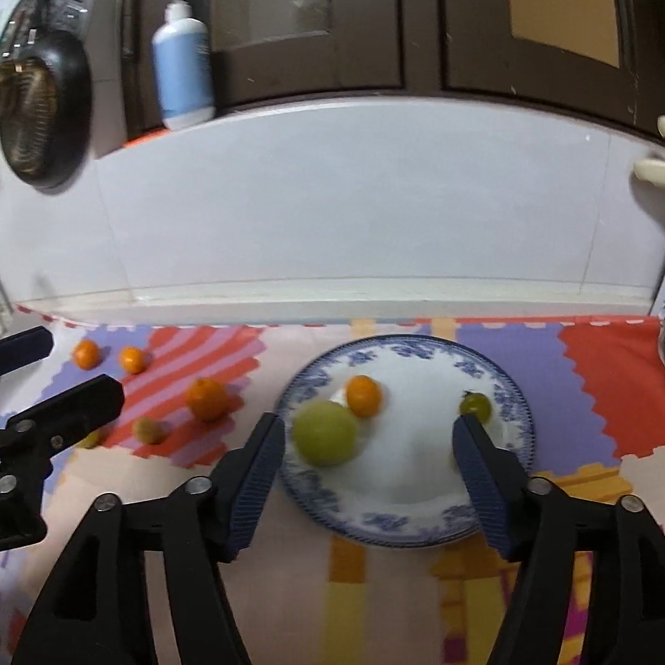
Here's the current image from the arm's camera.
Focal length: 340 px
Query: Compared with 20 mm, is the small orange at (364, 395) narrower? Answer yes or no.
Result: No
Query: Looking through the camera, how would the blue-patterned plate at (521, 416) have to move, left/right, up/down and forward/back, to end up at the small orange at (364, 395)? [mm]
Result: Left 133 mm, up 20 mm, forward 12 mm
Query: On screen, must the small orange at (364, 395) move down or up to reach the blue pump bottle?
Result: Up
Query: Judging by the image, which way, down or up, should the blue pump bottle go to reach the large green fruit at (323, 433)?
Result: Down
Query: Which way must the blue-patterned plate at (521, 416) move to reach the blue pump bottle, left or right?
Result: Left
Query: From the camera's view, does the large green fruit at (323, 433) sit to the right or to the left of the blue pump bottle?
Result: Right
